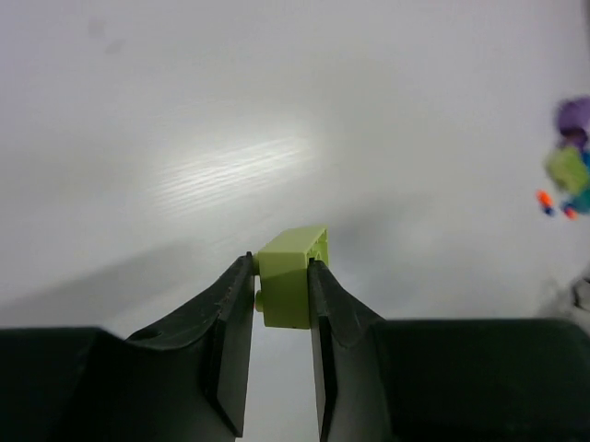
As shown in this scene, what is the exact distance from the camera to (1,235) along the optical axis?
24.6 cm

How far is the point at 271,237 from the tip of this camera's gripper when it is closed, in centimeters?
19.1

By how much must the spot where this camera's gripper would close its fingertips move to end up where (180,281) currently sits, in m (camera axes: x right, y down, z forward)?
(-0.092, 0.032, 0.152)

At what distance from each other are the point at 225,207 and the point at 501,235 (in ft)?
1.296

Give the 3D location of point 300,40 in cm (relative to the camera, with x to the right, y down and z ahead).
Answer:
(0.2, -17.7, 35.3)

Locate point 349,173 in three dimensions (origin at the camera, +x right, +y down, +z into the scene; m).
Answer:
(0.054, -0.050, 0.381)

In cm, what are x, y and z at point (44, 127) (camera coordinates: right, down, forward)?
(-18.2, -6.7, 25.6)

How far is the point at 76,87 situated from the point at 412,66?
0.347 meters

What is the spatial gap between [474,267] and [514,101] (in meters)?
0.250

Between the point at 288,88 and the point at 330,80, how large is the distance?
5.1 cm

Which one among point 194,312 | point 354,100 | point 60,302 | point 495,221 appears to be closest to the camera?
point 194,312

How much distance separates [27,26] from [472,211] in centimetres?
49.0

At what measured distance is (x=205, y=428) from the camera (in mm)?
62

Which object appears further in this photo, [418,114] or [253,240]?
[418,114]

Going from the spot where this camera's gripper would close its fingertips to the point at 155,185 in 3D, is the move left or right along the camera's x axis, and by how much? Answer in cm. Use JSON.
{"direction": "left", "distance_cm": 10.9}

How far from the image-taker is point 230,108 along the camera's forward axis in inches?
12.61

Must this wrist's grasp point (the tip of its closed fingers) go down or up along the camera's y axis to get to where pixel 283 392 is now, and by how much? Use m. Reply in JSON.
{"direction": "down", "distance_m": 0.147}

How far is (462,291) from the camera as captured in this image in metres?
0.466

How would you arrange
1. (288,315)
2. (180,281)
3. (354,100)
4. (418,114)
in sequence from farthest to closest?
(418,114)
(354,100)
(180,281)
(288,315)

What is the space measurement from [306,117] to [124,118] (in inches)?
6.45

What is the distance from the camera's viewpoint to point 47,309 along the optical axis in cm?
25.8

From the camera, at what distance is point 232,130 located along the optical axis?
1.054 feet

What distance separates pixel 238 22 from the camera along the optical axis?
1.059 feet

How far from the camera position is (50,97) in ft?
0.846

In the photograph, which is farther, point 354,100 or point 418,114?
point 418,114

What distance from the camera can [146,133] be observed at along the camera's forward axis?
28.8cm

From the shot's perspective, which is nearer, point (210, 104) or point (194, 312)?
point (194, 312)
